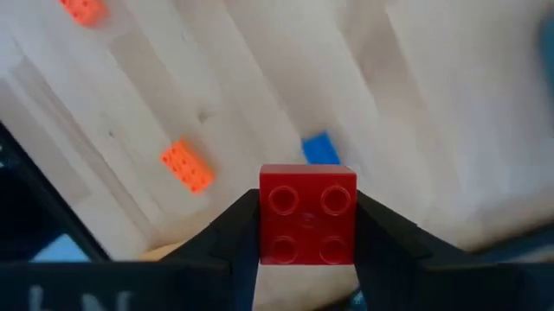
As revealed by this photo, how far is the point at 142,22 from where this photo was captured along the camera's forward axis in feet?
1.019

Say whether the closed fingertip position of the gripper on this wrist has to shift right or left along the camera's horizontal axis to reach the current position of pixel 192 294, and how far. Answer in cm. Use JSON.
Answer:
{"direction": "left", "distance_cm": 2.2}

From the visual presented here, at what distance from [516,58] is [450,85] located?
67 millimetres

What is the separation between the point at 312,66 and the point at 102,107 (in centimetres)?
25.9

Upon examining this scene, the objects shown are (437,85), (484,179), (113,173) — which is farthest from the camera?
(113,173)

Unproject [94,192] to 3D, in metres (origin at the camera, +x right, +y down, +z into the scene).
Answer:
(-0.246, 0.051, 0.380)

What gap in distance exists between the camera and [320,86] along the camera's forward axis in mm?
315

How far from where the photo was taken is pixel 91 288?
0.035 m

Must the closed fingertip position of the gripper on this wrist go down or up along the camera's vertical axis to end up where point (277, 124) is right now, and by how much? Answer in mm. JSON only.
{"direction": "up", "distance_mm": 54}

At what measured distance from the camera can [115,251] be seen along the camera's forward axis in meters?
0.406

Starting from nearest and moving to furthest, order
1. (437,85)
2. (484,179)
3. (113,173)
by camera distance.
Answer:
(437,85)
(484,179)
(113,173)

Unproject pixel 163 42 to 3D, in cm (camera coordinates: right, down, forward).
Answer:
(-12.6, -12.7, 31.5)

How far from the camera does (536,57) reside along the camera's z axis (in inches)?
11.35

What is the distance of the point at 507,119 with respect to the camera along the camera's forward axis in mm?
309

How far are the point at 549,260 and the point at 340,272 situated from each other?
25.3cm

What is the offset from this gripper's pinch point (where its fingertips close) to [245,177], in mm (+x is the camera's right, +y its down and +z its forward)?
(-48, 10, 245)

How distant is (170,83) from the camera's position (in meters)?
0.328

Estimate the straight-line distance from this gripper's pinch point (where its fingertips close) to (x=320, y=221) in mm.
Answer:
19

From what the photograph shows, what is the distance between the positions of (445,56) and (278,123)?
193 millimetres

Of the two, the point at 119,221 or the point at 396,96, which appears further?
the point at 119,221

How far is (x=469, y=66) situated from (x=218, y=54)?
0.272 meters

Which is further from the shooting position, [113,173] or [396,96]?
[113,173]

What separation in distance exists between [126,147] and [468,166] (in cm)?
42.0

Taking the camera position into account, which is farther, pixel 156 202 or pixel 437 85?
pixel 156 202

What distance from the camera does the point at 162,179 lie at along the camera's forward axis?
0.366 m

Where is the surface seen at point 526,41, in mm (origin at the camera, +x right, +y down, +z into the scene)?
(258, -116, 285)

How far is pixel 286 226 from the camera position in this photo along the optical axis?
0.091 m
